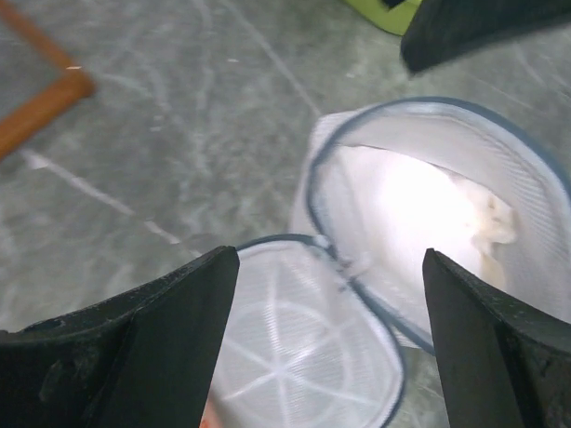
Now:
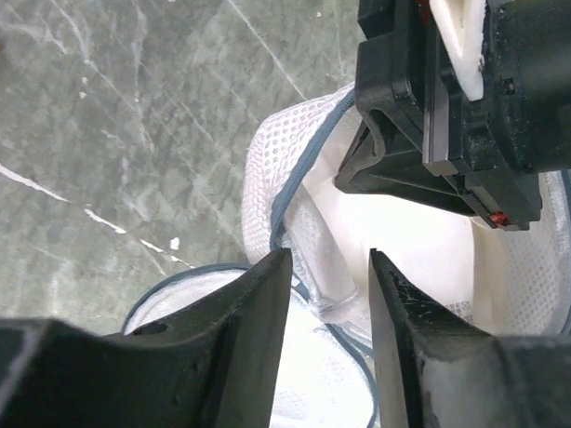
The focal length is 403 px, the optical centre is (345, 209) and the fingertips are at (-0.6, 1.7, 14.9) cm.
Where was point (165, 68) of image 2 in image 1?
[224, 111]
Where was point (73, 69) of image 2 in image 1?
[149, 109]
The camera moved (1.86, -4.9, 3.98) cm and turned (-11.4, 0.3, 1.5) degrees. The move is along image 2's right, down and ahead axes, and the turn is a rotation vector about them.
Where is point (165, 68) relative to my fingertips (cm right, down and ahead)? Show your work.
In image 1: (224, 111)
Lens distortion: small
Without the rotation = (224, 111) rotated by (11.4, -0.3, -1.5) degrees = (209, 24)
Shift in x = 209 - 165 = 44 px
Pixels from centre = 209 - 345 = -136 px
Depth = (focal length · move right - pixels from centre · move ahead) / shift = (403 · 1.86 - (-136) · 3.98) / 44 = (749.58 - (-541.28)) / 44 = 1290.86 / 44 = 29.3 cm
Right of the camera ≈ -13.2 cm
Down from the camera ≈ -10.4 cm
Offset = (right, down, depth) - fingertips = (-13.2, -10.4, 29.3) - (-0.6, 1.7, 14.9) = (-12.6, -12.1, 14.4) cm
Between the fingers? no
